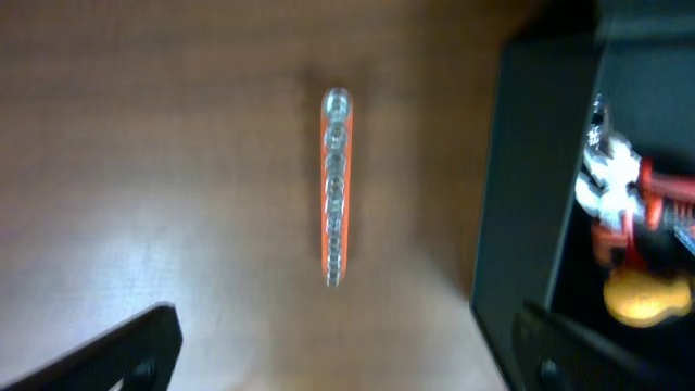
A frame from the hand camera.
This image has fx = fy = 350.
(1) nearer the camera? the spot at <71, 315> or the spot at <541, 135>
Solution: the spot at <541, 135>
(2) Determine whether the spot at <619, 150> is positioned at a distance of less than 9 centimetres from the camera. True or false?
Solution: false
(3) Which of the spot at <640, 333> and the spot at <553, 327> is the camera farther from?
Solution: the spot at <640, 333>
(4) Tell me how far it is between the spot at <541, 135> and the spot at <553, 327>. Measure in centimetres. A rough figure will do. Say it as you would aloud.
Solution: twelve centimetres
